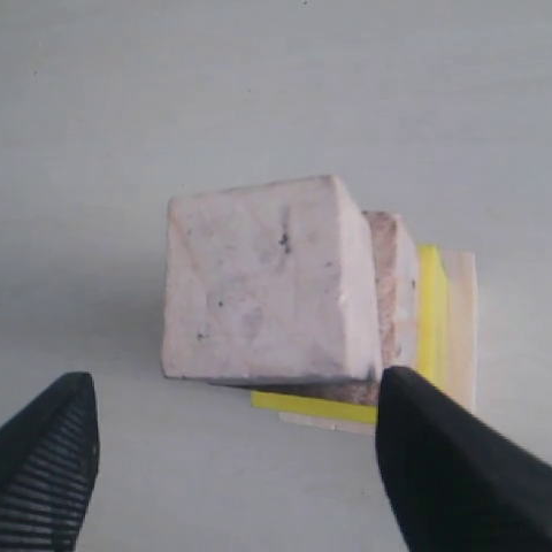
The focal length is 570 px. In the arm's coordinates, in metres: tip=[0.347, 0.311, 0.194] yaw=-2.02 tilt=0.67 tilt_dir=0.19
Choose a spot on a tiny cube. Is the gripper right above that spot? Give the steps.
Tiny cube: at (261, 282)
Going straight down, the gripper lands at: (324, 391)
Error right in the image ≈ 0.007 m (measured in the arm's xy plane; from this camera angle, the point appears left of the landing spot)
Error up in the image ≈ 0.027 m
Image right, in the arm's axes = (cos(yaw), sin(yaw)) = (cos(-2.02), sin(-2.02)) = (-0.434, -0.901)
Image up, in the arm's axes = (-sin(yaw), cos(yaw)) = (0.901, -0.434)
Move = error right * image right + error up * image up = 0.007 * (-0.434, -0.901) + 0.027 * (0.901, -0.434) = (0.021, -0.018) m
Goal = tip + move = (0.347, 0.311) + (0.021, -0.018) = (0.368, 0.293) m
Length of the move = sqrt(0.021^2 + (-0.018)^2) = 0.028 m
Lined up (within 0.02 m)? 0.028 >= 0.02, so no
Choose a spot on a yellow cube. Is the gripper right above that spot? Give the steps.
Yellow cube: at (430, 312)
Going straight down, the gripper lands at: (324, 391)
Error right in the image ≈ 0.032 m
Error up in the image ≈ 0.025 m
Image right, in the arm's axes = (cos(yaw), sin(yaw)) = (cos(-2.02), sin(-2.02)) = (-0.434, -0.901)
Image up, in the arm's axes = (-sin(yaw), cos(yaw)) = (0.901, -0.434)
Move = error right * image right + error up * image up = 0.032 * (-0.434, -0.901) + 0.025 * (0.901, -0.434) = (0.009, -0.040) m
Goal = tip + move = (0.347, 0.311) + (0.009, -0.040) = (0.356, 0.271) m
Length of the move = sqrt(0.009^2 + (-0.040)^2) = 0.041 m
Lined up (within 0.02 m)? 0.041 >= 0.02, so no
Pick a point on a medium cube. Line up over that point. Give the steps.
Medium cube: at (396, 286)
Going straight down, the gripper lands at: (324, 391)
Error right in the image ≈ 0.028 m
Error up in the image ≈ 0.029 m
Image right, in the arm's axes = (cos(yaw), sin(yaw)) = (cos(-2.02), sin(-2.02)) = (-0.434, -0.901)
Image up, in the arm's axes = (-sin(yaw), cos(yaw)) = (0.901, -0.434)
Move = error right * image right + error up * image up = 0.028 * (-0.434, -0.901) + 0.029 * (0.901, -0.434) = (0.014, -0.038) m
Goal = tip + move = (0.347, 0.311) + (0.014, -0.038) = (0.361, 0.273) m
Length of the move = sqrt(0.014^2 + (-0.038)^2) = 0.040 m
Already lined up (within 0.02 m)? 0.040 >= 0.02, so no
